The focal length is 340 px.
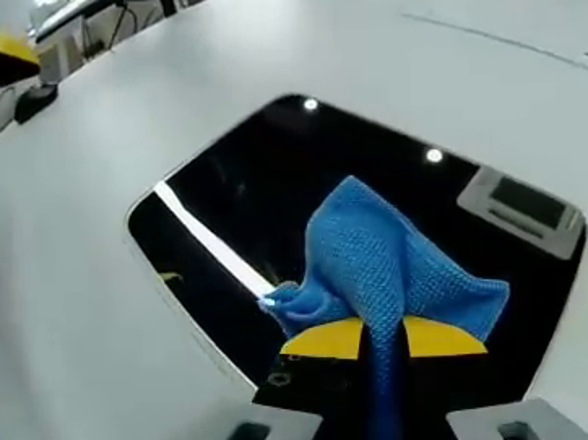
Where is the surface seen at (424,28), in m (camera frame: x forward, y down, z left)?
(0.313, -0.210, -0.138)

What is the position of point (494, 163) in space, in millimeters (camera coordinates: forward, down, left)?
(176, -31, -118)

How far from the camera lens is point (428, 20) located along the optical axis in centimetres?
32.8

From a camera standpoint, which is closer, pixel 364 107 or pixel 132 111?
pixel 364 107

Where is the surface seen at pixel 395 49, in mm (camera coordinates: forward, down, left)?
(288, -163, -93)

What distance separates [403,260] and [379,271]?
0.041 feet

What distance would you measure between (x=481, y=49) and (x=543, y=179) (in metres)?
0.180

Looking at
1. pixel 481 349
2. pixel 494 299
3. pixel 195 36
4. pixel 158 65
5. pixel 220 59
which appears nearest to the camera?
pixel 481 349

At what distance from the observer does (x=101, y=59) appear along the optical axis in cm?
50.4

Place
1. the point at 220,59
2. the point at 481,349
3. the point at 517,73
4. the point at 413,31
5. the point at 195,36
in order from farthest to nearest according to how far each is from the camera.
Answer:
the point at 195,36 > the point at 220,59 > the point at 413,31 > the point at 517,73 > the point at 481,349

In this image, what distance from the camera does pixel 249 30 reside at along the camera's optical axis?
40.0 cm

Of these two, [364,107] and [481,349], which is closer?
[481,349]

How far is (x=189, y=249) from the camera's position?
0.182 meters

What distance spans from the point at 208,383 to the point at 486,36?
386 millimetres

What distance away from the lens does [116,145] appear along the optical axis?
281 millimetres

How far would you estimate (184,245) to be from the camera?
18.4cm

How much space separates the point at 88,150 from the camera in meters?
0.291

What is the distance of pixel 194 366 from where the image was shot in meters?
0.145

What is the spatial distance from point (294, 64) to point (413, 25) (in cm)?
15.0

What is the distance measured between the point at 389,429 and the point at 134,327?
0.134 m

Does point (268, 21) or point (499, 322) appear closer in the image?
point (499, 322)

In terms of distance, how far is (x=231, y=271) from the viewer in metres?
0.167

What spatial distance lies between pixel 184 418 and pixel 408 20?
421mm
